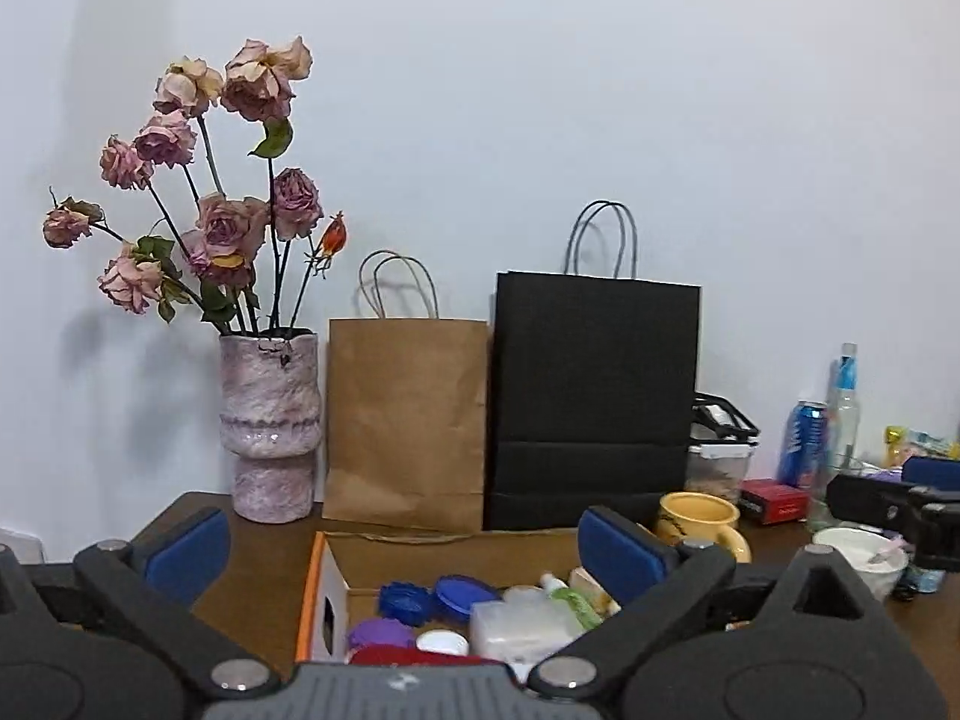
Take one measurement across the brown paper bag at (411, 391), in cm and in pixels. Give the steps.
Actual size ≈ 20.6 cm
Edges: (327, 389), (485, 393)
Apparent size = sqrt((485 - 327)^2 + (393 - 389)^2) = 158 px
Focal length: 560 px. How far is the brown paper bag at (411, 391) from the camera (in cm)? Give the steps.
Distance from the camera = focal length * actual size / apparent size = 560 * 20.6 / 158 = 73.0 cm
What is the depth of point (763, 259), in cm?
70.7
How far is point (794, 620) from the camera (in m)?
0.060
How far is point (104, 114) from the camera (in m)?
0.722
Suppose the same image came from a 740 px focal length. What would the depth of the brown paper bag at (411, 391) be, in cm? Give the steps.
Distance from the camera = focal length * actual size / apparent size = 740 * 20.6 / 158 = 96.5 cm
